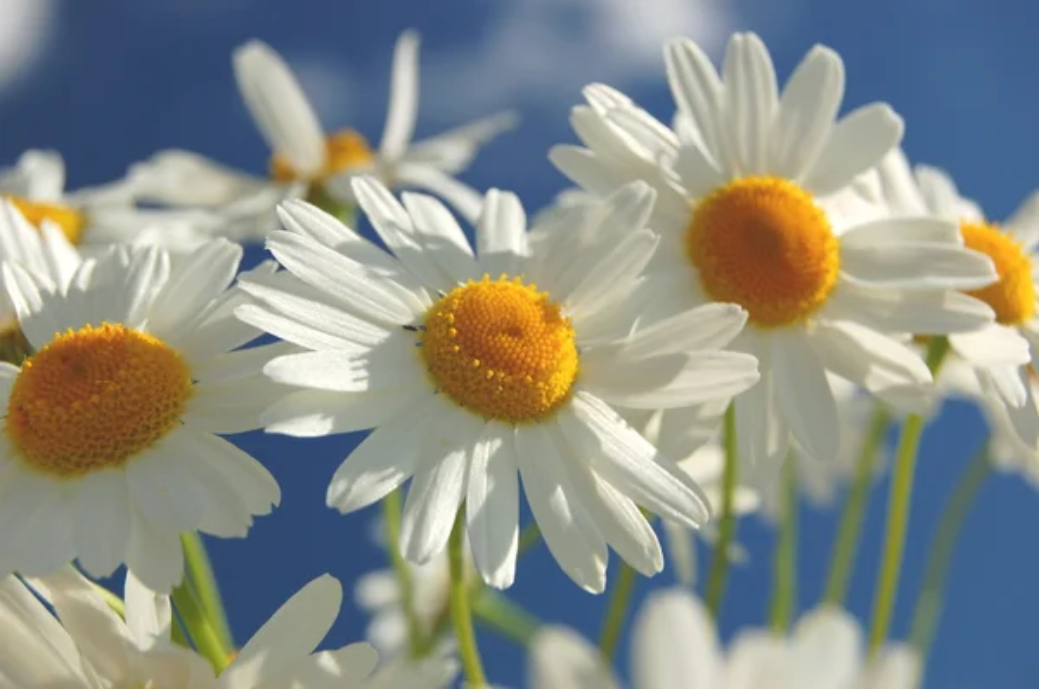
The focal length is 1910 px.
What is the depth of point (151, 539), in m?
0.16
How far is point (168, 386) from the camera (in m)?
0.17
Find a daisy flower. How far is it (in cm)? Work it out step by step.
Location: (490, 376)
Edge pixels: (246, 283), (703, 501)
Size in pixels = √((703 − 246)² + (501 − 283)²) = 506 px
True size ≈ 4.5 cm
Depth = focal length × true size ÷ size in pixels = 1910 × 4.5 ÷ 506 = 17.0 cm
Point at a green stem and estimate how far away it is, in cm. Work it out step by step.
Location: (901, 515)
Edge pixels: (873, 650), (932, 338)
Size in pixels = √((932 − 873)² + (650 − 338)²) = 318 px
True size ≈ 3.1 cm
Depth = focal length × true size ÷ size in pixels = 1910 × 3.1 ÷ 318 = 18.6 cm
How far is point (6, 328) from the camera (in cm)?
19.2
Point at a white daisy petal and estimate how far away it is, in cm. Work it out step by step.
Location: (560, 511)
Edge pixels: (523, 430), (598, 592)
Size in pixels = √((598 − 523)² + (592 − 430)²) = 179 px
True size ≈ 1.5 cm
Depth = focal length × true size ÷ size in pixels = 1910 × 1.5 ÷ 179 = 16.0 cm
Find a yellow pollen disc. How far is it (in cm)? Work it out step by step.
Location: (501, 350)
Edge pixels: (430, 310), (570, 386)
Size in pixels = √((570 − 430)² + (386 − 310)²) = 159 px
True size ≈ 1.4 cm
Depth = focal length × true size ÷ size in pixels = 1910 × 1.4 ÷ 159 = 16.8 cm
